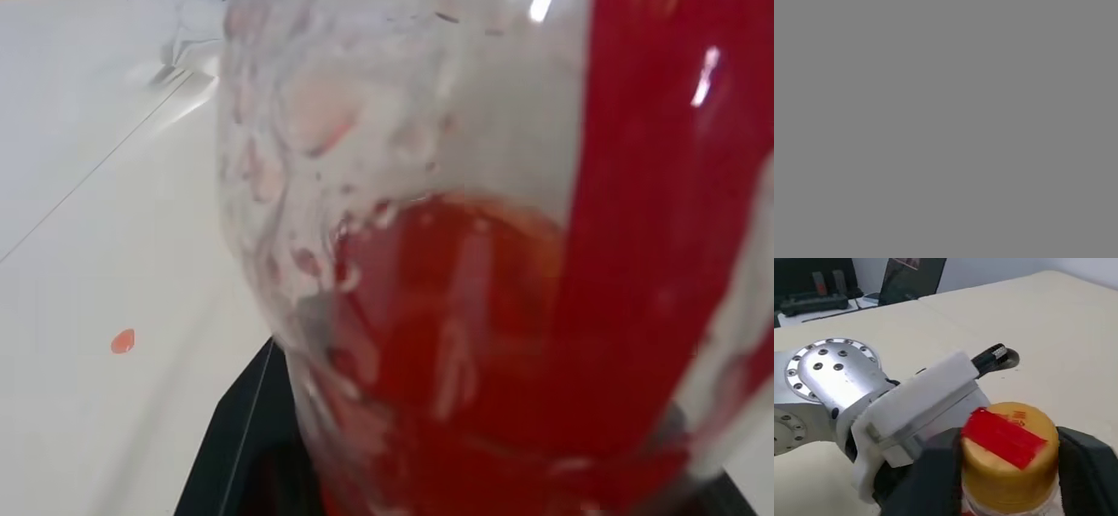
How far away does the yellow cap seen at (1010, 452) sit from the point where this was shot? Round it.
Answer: 0.08 m
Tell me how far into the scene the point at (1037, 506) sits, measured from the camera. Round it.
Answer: 0.09 m
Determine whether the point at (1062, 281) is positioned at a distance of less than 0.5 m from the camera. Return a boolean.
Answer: False
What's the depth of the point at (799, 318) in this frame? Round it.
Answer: 1.09 m
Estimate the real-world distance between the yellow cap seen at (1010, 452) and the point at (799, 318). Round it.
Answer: 1.14 m
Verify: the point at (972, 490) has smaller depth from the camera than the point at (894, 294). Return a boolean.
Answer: True
